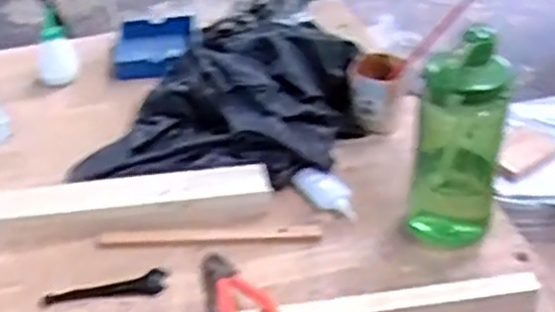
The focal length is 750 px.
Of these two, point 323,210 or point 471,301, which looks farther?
point 323,210

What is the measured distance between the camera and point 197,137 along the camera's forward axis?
1.056 meters

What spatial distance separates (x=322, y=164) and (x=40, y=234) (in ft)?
1.292

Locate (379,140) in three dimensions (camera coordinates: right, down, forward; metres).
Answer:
(0.148, -0.022, 1.106)

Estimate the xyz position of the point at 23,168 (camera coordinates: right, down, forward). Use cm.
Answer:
(-36.5, 1.8, 106.1)

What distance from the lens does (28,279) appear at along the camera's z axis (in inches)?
35.55

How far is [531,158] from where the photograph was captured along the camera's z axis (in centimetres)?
153.0

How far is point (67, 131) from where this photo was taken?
110.5cm

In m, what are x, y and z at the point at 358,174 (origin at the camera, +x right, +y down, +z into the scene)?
(0.111, 0.025, 1.044)

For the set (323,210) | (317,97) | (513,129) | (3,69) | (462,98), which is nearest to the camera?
(462,98)

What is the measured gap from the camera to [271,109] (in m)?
1.040

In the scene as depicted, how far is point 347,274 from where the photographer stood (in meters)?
0.901

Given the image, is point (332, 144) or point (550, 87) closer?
point (332, 144)

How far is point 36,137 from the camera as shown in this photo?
3.623 feet

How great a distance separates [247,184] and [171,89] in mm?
216

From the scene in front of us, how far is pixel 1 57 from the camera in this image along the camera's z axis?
4.091 ft

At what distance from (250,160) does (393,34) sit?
74.46 inches

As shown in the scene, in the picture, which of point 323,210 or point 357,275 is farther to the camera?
point 323,210

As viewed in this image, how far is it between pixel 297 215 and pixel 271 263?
0.306ft

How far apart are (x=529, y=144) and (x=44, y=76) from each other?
0.940 meters

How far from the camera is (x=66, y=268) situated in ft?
3.004

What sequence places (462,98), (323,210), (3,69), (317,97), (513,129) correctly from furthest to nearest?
(513,129) → (3,69) → (317,97) → (323,210) → (462,98)

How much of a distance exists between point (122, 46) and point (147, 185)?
0.396m
